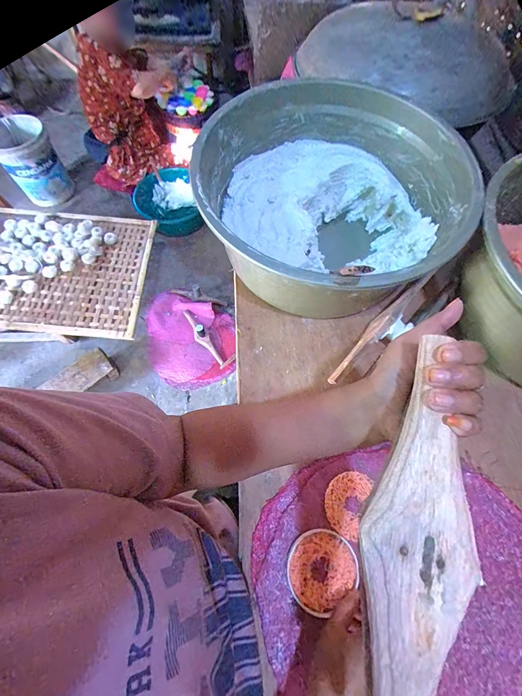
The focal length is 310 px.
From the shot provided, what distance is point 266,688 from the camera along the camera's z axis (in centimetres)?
34.0

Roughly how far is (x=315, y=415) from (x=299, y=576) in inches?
8.99

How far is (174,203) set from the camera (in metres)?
2.073

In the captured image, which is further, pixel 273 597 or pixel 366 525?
pixel 273 597

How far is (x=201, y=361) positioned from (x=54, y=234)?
2.747 feet

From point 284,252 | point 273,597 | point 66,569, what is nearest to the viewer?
point 66,569

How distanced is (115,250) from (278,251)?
3.796ft

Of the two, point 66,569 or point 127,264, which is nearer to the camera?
point 66,569

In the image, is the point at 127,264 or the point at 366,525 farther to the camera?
the point at 127,264

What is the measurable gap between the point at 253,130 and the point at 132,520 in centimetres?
62.5

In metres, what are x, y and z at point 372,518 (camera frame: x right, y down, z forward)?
(0.075, 0.114, 0.207)

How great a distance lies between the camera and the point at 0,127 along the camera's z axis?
151.0cm

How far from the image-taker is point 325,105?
1.921ft

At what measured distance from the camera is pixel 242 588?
35.0 cm

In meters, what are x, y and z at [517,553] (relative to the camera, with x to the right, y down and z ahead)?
(0.329, 0.264, 0.398)

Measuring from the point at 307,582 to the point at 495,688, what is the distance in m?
0.226

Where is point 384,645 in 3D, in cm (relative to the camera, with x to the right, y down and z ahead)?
(7.3, 17.6, 18.4)

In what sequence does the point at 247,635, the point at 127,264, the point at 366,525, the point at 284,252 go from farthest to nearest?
the point at 127,264, the point at 284,252, the point at 247,635, the point at 366,525

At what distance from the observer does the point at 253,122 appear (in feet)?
1.822

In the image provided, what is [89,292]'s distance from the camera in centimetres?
125.8

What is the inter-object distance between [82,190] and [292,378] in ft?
7.391

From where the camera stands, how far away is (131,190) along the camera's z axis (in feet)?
6.508

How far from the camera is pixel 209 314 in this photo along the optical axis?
5.308ft
